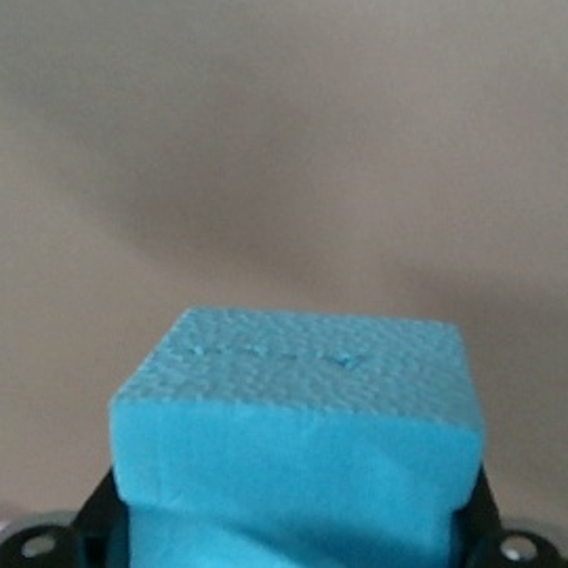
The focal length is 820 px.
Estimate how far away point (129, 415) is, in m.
0.122
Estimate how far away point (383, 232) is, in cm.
27.5
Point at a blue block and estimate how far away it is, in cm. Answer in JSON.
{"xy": [297, 451], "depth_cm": 12.1}
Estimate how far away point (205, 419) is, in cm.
12.1
